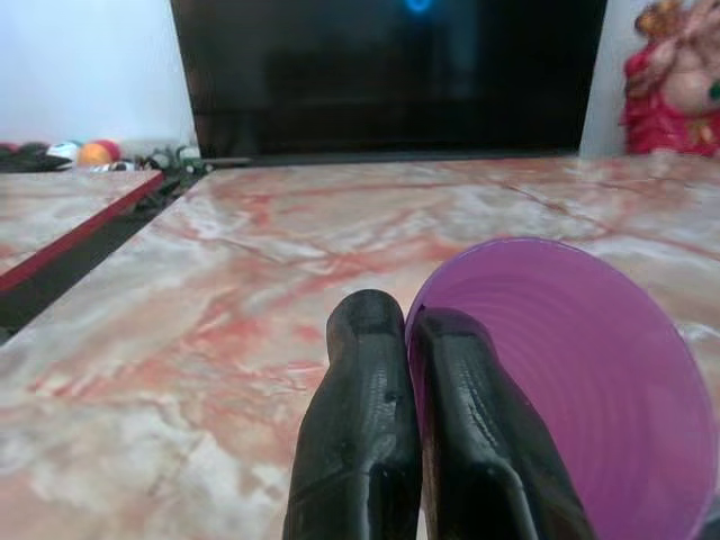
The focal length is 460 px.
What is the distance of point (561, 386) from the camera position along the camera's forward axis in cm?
12.5

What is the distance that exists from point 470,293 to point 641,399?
0.05m

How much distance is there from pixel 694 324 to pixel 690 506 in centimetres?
34.5

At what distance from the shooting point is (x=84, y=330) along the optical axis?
1.282ft

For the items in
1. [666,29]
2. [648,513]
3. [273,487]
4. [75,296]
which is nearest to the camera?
[648,513]

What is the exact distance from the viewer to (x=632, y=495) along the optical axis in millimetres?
99

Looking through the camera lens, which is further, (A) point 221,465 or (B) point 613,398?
(A) point 221,465

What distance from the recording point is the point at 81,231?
627mm

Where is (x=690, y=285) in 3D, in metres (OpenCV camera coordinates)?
(0.300, 0.013, 0.419)

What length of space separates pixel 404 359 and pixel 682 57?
1376 mm

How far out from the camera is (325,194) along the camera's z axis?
703mm

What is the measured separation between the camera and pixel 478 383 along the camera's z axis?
0.07 metres

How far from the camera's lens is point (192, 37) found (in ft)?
3.78

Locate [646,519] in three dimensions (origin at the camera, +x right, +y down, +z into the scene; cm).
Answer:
(5.7, 5.1, 9.3)

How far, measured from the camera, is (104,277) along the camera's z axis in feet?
1.56

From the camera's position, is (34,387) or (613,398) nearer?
(613,398)

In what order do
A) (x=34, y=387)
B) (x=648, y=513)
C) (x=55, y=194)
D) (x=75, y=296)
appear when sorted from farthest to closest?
(x=55, y=194) → (x=75, y=296) → (x=34, y=387) → (x=648, y=513)

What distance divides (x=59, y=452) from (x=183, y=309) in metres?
0.16

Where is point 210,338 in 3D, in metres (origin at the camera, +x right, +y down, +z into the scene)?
(-0.128, 0.056, 0.374)

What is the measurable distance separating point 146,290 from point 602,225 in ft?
1.71

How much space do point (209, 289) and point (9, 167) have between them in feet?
3.61

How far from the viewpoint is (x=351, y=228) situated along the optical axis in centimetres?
57.0
